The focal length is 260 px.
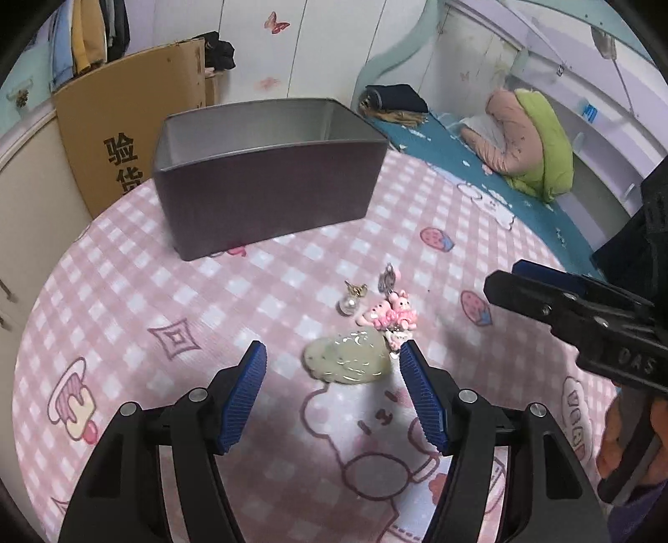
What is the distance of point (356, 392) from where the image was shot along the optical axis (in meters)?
0.12

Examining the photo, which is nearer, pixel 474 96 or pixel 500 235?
pixel 500 235

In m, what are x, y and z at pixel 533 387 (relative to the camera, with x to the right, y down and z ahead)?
(0.147, 0.080, 0.137)

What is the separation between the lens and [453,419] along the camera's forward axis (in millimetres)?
66

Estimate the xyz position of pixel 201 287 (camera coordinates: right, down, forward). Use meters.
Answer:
(-0.081, 0.004, 0.140)

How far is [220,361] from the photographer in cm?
11.9

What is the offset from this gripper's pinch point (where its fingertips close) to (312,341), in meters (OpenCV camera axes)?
(-0.012, -0.002, 0.004)

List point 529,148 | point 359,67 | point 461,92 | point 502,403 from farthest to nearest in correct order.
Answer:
point 461,92 > point 359,67 > point 529,148 > point 502,403

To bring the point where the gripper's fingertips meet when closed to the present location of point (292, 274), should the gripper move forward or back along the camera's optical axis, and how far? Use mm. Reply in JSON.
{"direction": "forward", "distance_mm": 27}

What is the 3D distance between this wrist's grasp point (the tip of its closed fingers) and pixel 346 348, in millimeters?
7

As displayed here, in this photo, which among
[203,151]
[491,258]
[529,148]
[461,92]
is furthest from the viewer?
[461,92]

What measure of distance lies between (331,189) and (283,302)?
0.254ft

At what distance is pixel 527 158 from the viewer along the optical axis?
0.93 metres

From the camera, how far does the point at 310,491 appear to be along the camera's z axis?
8.9 cm

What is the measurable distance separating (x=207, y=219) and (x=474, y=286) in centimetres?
19.3

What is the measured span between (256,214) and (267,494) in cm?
15.2

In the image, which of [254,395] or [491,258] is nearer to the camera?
[254,395]

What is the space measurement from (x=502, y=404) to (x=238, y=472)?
0.16m

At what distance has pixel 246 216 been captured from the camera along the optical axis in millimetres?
145

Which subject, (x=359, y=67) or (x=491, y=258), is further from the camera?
(x=359, y=67)

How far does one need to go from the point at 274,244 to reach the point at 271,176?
0.167ft

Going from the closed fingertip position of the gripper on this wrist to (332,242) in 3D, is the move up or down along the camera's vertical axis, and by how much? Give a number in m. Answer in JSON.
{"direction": "up", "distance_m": 0.061}

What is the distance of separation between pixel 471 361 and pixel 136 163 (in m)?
0.89

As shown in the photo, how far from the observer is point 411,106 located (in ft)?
3.64

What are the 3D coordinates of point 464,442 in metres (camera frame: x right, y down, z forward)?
(0.035, 0.044, 0.053)

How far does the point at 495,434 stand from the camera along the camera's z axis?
2.08 inches

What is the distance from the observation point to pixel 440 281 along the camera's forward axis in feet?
0.58
